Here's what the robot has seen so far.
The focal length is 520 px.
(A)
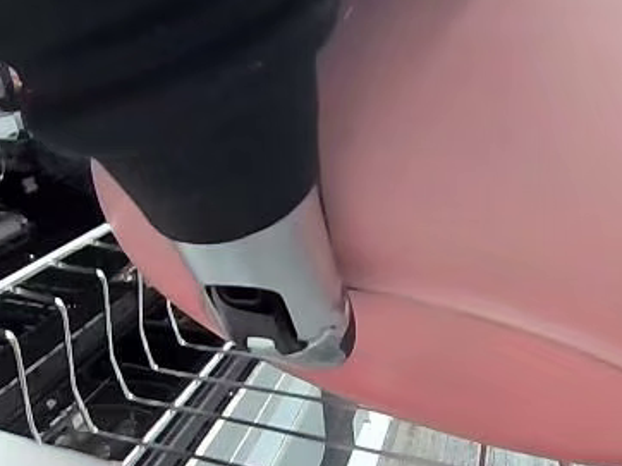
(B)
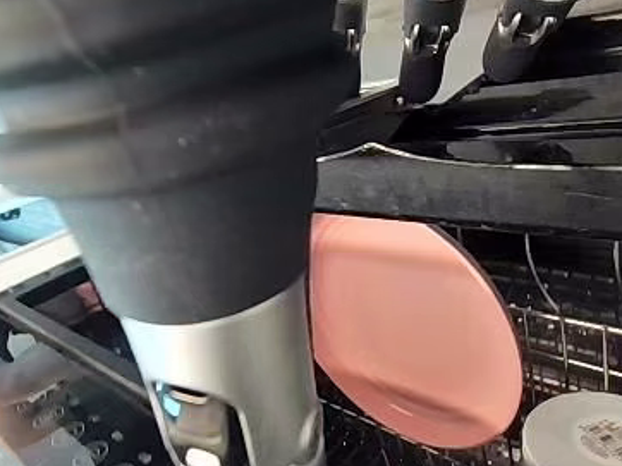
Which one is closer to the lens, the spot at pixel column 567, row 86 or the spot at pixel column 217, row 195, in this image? spot at pixel column 217, row 195
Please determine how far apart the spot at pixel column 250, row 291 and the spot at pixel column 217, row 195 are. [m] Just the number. 0.013
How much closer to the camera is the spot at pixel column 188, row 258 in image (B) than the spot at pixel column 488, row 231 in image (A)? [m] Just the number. 0.022
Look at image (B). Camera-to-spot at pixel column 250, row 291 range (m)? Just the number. 0.059
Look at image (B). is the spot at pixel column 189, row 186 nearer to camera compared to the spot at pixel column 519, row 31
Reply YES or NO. YES
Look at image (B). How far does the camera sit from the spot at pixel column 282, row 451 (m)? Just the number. 0.068
